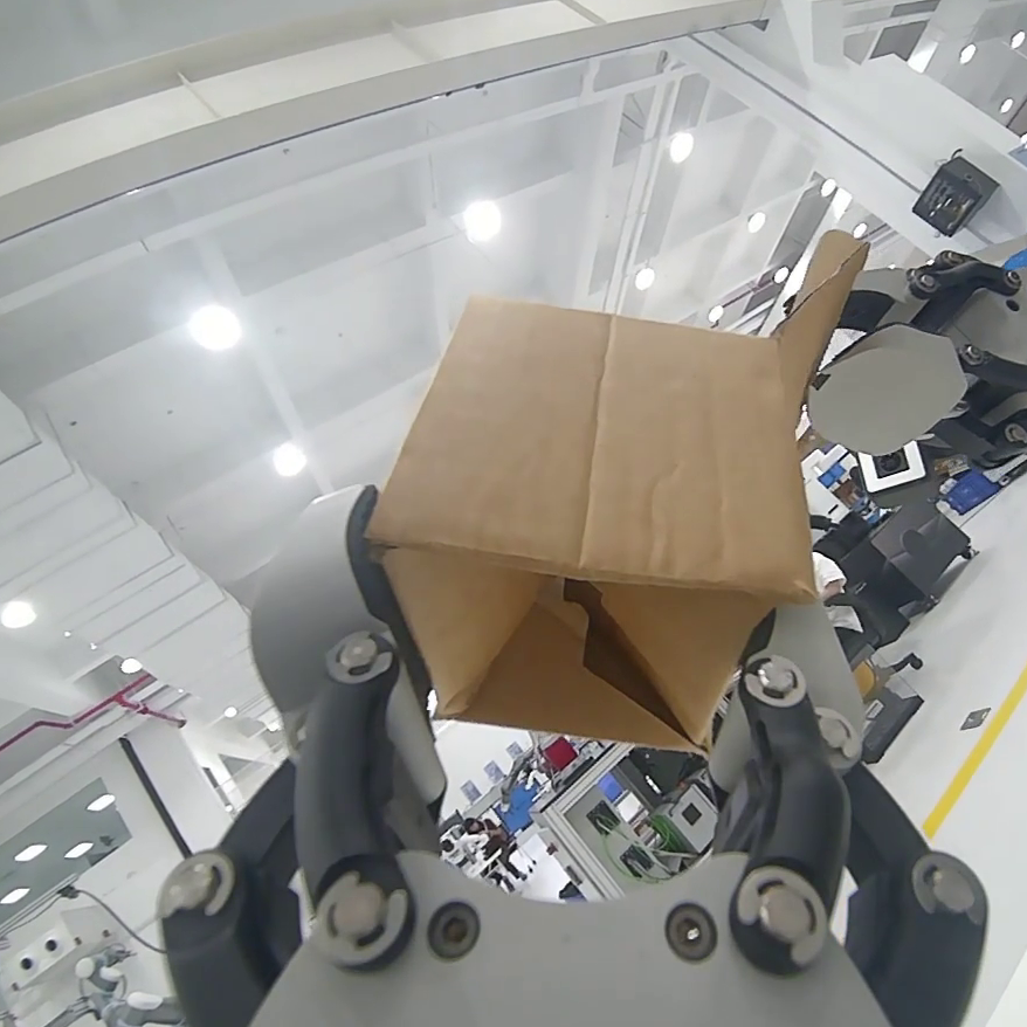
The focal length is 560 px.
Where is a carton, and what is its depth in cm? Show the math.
Location: (598, 477)
Edges: (406, 436), (806, 503)
Size in pixels = sqrt((806 - 406)^2 + (503 - 436)^2) = 406 px
True size ≈ 8.4 cm
Distance = focal length * true size / size in pixels = 560 * 8.4 / 406 = 11.6 cm
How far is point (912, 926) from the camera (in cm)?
7.0
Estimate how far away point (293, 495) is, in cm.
480.5
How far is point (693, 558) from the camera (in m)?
0.10
